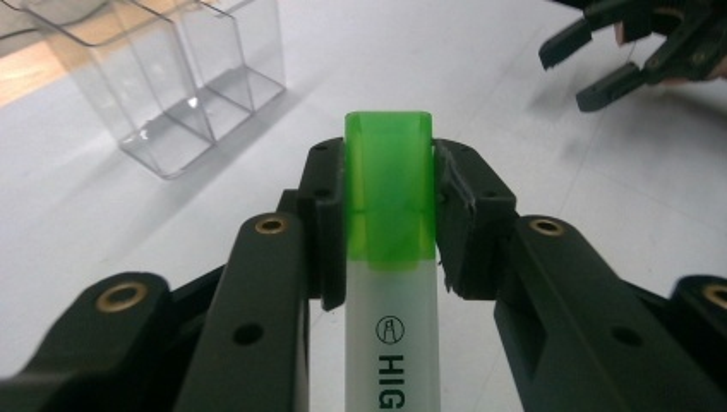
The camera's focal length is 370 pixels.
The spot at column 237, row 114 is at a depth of 27.9 cm.
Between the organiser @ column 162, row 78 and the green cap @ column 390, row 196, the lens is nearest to the green cap.
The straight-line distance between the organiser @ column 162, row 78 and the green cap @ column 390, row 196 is 17.8 cm.
